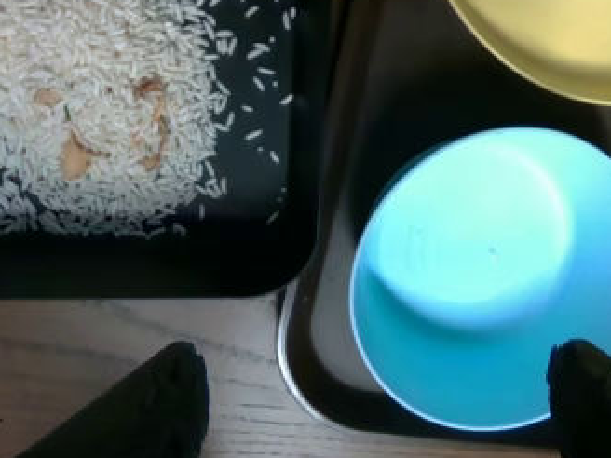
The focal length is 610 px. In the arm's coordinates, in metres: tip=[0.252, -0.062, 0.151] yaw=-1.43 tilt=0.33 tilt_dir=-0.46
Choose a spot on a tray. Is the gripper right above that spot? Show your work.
Tray: at (239, 257)
Where the gripper would land: (298, 178)
Gap right in the image ≈ -0.024 m
Gap up in the image ≈ -0.032 m
Image right, in the arm's axes = (cos(yaw), sin(yaw)) = (cos(-1.43), sin(-1.43)) = (0.140, -0.990)
Image up, in the arm's axes = (-sin(yaw), cos(yaw)) = (0.990, 0.140)
Move = gap right · image right + gap up · image up = -0.024 · (0.140, -0.990) + (-0.032) · (0.990, 0.140) = (-0.035, 0.019) m
Goal = tip + move = (0.252, -0.062) + (-0.035, 0.019) = (0.217, -0.043) m
Distance to move = √((-0.035)² + 0.019²) = 0.040 m
Lined up (within 0.02 m)? 0.040 ≥ 0.02, so no
